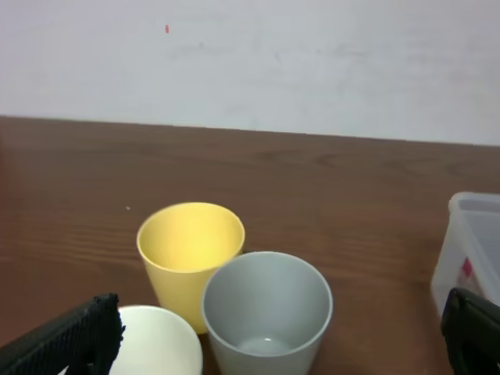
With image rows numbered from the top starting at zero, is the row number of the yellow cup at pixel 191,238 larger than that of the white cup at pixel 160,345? No.
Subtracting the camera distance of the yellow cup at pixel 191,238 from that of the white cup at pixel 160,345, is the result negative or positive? Negative.
